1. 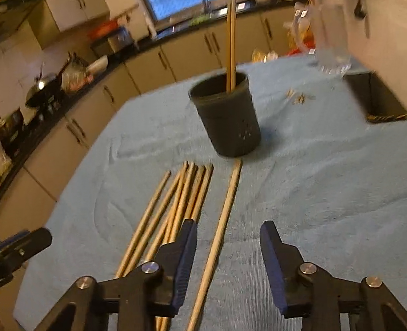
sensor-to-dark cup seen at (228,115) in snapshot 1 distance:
26.7 centimeters
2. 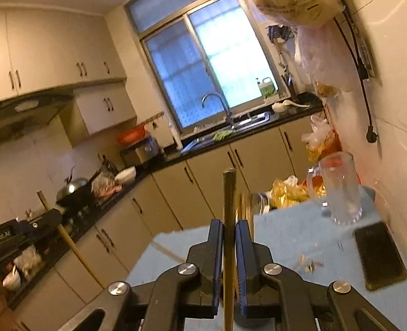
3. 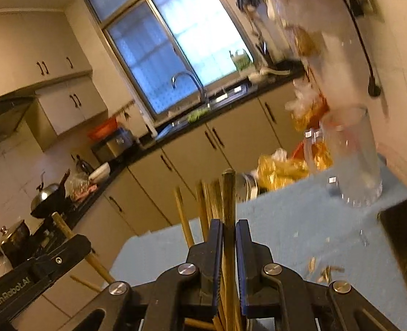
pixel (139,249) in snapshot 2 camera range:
145.5 centimeters
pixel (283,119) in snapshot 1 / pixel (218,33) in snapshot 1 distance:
126.6 centimeters
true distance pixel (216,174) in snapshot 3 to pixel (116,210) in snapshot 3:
73.5 centimeters
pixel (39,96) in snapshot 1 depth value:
110.2 centimeters
